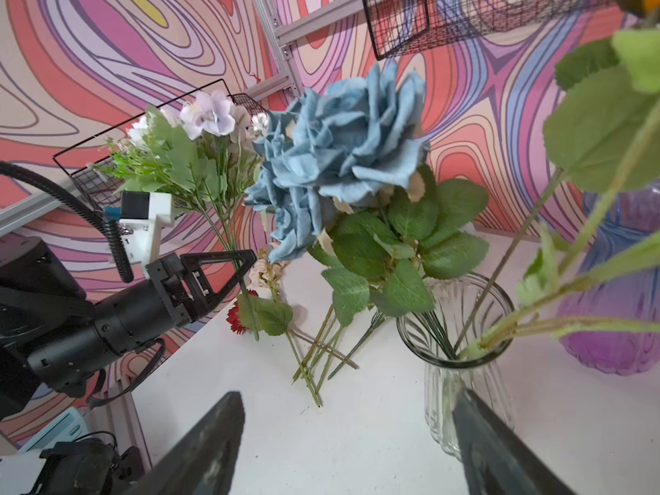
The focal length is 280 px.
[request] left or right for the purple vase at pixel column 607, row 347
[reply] right
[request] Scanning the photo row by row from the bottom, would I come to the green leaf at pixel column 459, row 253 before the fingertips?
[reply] no
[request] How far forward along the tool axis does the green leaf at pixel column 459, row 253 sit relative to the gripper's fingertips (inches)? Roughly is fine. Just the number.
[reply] 4
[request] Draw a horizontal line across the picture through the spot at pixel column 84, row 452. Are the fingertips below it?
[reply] no
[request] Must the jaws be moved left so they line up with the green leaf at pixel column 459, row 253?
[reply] no
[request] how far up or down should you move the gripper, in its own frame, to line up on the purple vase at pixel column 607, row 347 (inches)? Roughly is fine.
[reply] down 6
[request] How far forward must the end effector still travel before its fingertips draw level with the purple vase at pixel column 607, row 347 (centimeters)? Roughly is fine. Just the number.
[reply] 18
